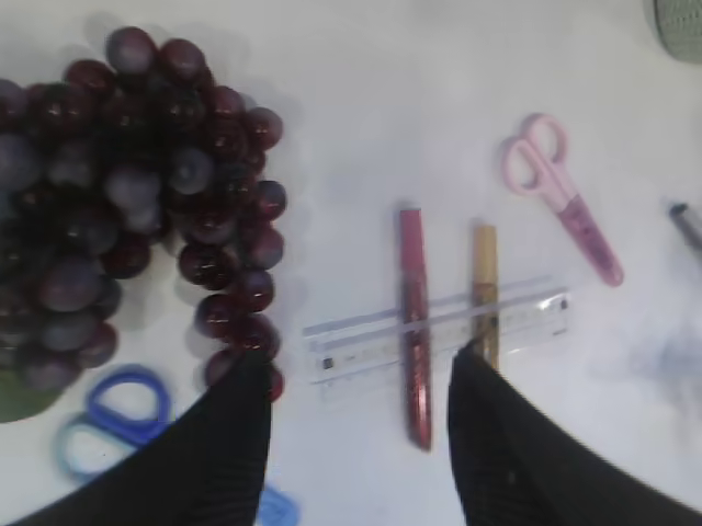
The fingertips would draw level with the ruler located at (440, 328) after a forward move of 16.0 centimetres.
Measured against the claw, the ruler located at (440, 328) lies right.
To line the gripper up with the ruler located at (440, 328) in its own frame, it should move 4.6 centimetres to the right and 7.6 centimetres down.
